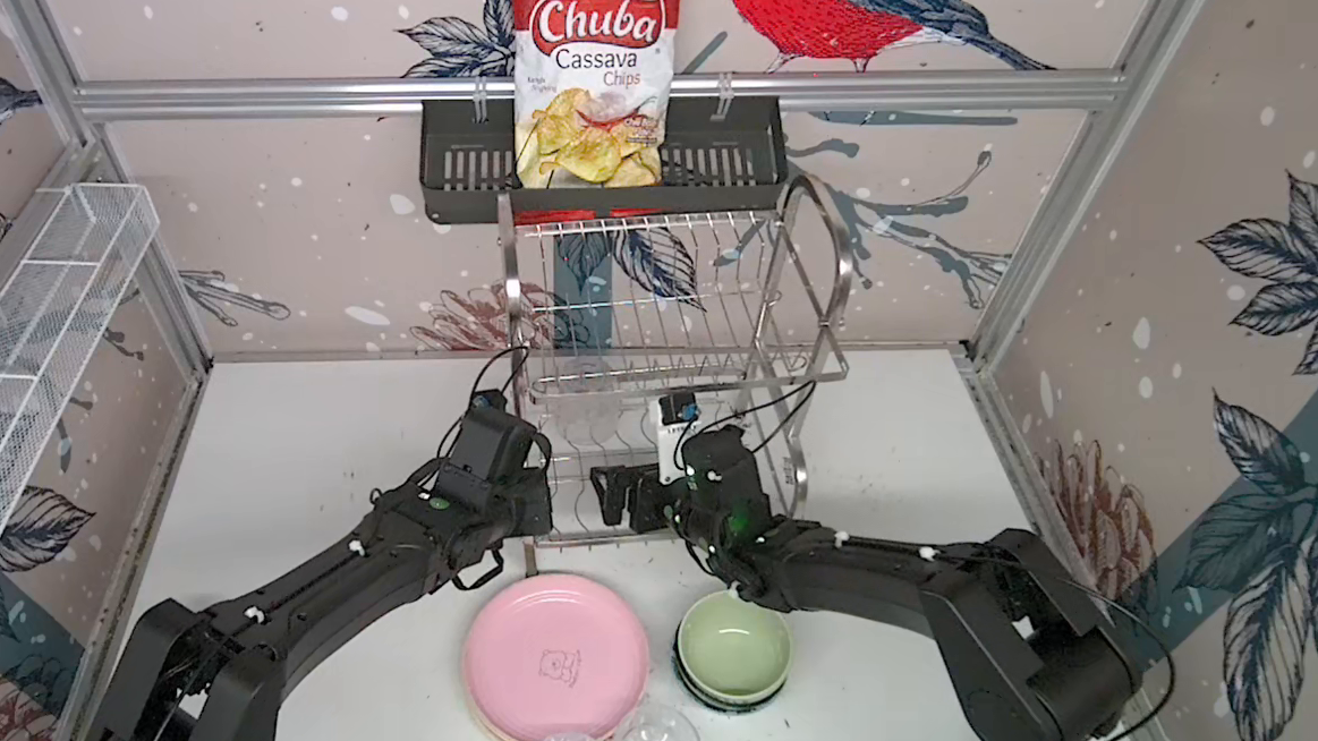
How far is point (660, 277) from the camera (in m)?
1.192
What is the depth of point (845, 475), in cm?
109.5
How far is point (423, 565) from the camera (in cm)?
60.5
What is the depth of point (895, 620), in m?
0.594
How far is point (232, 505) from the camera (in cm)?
107.1
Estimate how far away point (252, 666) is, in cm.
46.0
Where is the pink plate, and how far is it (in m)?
(551, 654), 0.908 m
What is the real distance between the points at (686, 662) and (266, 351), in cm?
80.5
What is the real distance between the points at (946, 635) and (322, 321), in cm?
97.5
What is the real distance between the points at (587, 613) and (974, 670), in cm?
47.7
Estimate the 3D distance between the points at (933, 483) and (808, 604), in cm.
50.8
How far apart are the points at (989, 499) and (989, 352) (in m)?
0.292
